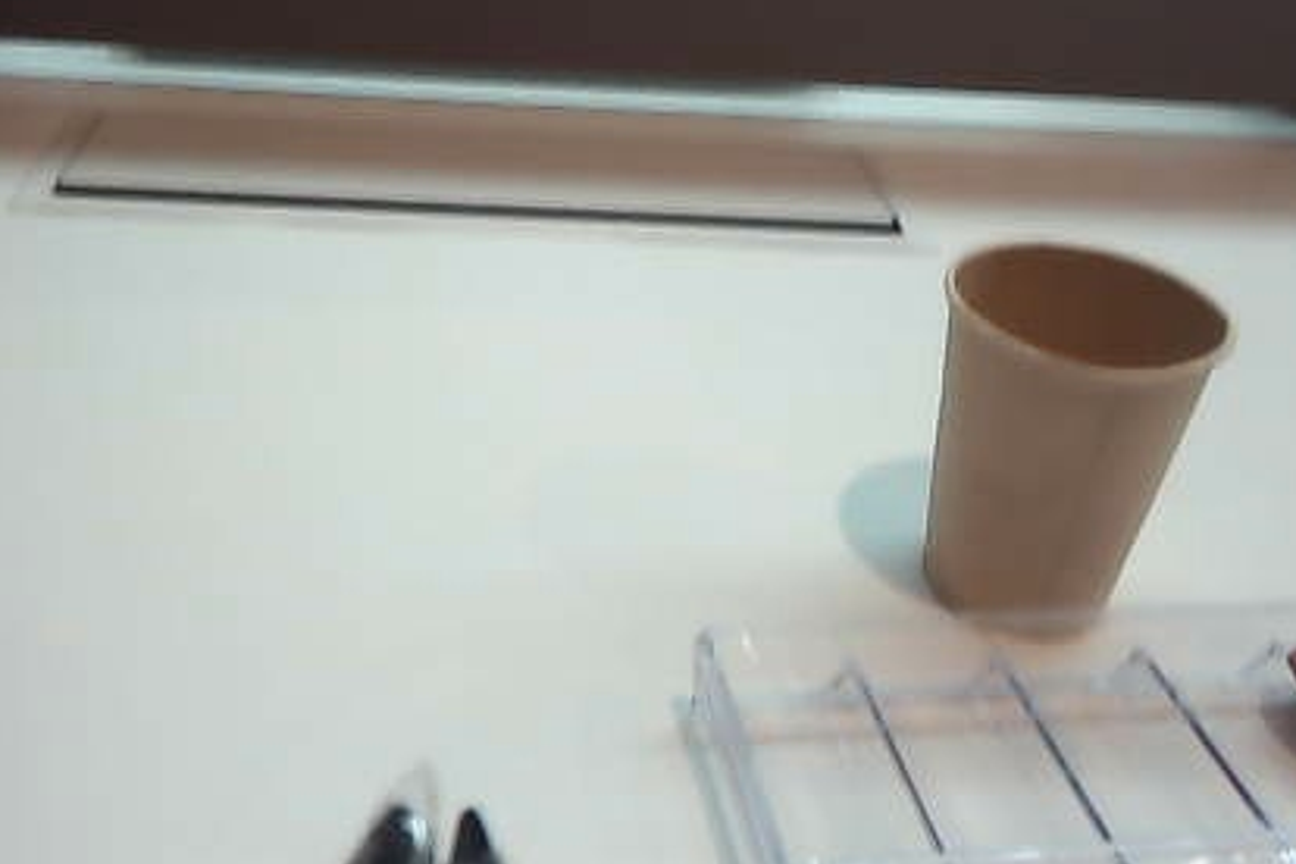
Suppose the planner flips the frame vertically. Which side, left or right, holds the tan paper cup? right
Does the tan paper cup appear somewhere other than left of the photo's centre? yes
